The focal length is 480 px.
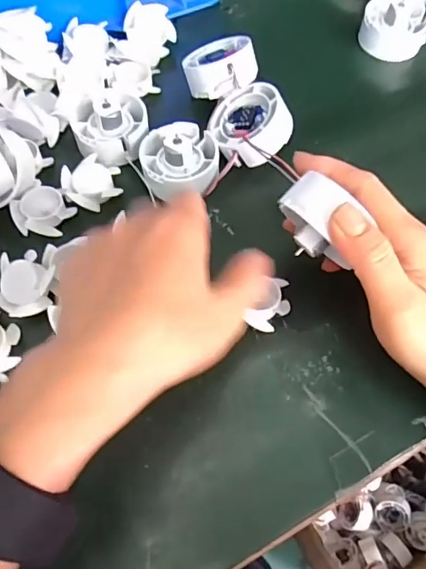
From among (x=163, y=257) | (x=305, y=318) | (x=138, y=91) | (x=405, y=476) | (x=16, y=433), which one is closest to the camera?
(x=16, y=433)

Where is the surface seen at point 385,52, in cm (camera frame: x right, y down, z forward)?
(14.7, -19.6, 41.4)

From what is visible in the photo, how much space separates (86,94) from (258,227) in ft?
0.525

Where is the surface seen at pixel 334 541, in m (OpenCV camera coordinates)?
(0.197, 0.418, 0.751)

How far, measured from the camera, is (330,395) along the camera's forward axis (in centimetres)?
27.8

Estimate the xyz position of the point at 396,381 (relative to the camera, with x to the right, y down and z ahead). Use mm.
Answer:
(110, 58, 281)

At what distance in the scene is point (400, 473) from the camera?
775 mm

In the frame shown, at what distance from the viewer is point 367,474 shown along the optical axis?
0.835 ft

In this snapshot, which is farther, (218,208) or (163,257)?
(218,208)

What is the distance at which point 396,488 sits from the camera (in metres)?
0.792

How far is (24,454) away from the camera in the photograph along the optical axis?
0.511ft

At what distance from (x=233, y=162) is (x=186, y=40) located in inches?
5.85

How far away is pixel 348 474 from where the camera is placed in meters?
0.255

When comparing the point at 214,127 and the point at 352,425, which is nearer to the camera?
the point at 352,425

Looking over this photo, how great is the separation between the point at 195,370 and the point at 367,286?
96 mm

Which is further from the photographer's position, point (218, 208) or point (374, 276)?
point (218, 208)

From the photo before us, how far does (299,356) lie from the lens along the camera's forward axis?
28.7cm

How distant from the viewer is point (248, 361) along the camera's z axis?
0.284 meters

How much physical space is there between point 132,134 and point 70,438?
9.66 inches

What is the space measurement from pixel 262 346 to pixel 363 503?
576 millimetres

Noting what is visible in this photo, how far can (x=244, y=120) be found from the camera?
1.118 ft

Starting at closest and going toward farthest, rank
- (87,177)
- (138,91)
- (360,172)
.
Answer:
(360,172), (87,177), (138,91)

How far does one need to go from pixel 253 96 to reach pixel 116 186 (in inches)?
4.62
